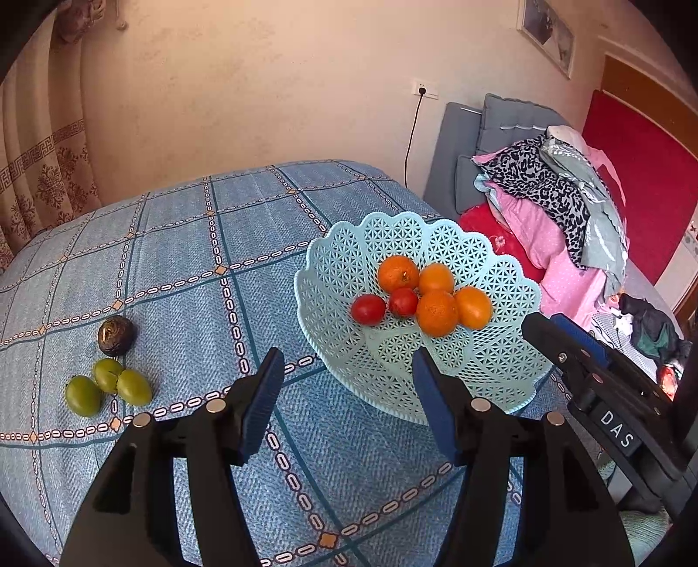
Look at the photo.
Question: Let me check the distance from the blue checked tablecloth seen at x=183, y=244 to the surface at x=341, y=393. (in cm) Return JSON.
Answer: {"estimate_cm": 24.6}

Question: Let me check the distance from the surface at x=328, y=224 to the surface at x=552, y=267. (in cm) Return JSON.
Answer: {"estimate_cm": 106.2}

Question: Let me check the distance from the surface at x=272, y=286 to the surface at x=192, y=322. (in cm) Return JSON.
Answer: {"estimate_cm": 8.5}

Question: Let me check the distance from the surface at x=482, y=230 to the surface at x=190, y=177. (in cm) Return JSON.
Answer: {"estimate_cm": 138.5}

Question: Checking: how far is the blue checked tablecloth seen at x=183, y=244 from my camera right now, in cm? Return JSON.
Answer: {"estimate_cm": 27.7}

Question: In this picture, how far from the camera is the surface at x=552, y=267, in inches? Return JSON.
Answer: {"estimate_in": 35.1}

